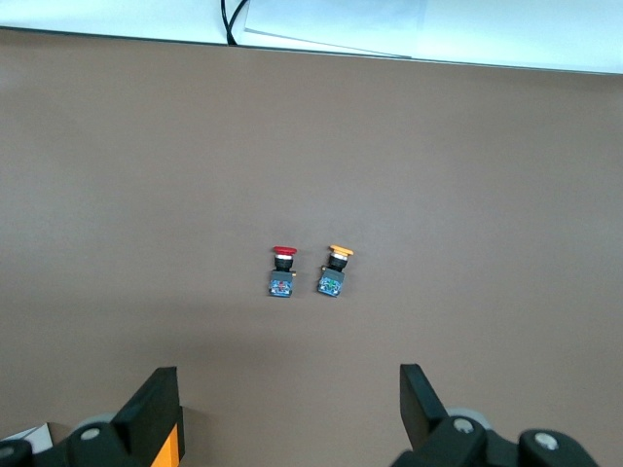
Q: Give the along-axis distance from the fingertip plane to the red-capped button. (Unit: cm)
A: Approx. 43.2 cm.
Q: Determine the left-right offset of the red-capped button from the fingertips. (Unit: cm)
A: Left by 3.4 cm.
